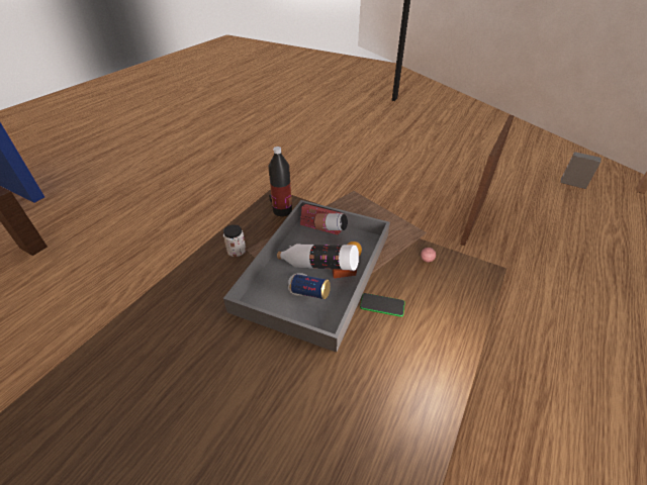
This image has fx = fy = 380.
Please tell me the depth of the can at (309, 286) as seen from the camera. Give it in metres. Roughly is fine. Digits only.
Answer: 1.2
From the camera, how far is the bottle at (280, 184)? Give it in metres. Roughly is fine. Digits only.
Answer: 1.6
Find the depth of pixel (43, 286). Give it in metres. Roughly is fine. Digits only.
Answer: 2.2
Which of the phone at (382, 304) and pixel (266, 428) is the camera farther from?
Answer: phone at (382, 304)
